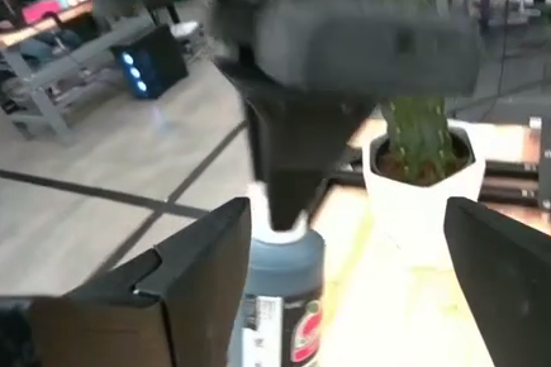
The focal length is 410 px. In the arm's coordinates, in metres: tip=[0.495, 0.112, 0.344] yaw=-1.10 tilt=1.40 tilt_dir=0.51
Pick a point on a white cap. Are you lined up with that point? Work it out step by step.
White cap: at (262, 233)
Going straight down, the gripper lands at: (355, 218)
Offset right in the picture ≈ -0.050 m
Offset up in the picture ≈ 0.063 m (measured parallel to the ground, though from here the point appears below the landing spot)
Picture right, in the arm's axes = (cos(yaw), sin(yaw)) = (cos(-1.10), sin(-1.10)) = (0.454, -0.891)
Picture up, in the arm's axes = (-sin(yaw), cos(yaw)) = (0.891, 0.454)
Move = offset right × picture right + offset up × picture up = -0.050 × (0.454, -0.891) + 0.063 × (0.891, 0.454) = (0.033, 0.073) m
Goal = tip + move = (0.495, 0.112) + (0.033, 0.073) = (0.528, 0.185) m
Distance to move = √(0.033² + 0.073²) = 0.080 m
Lined up (within 0.02 m)? 0.080 ≥ 0.02, so no
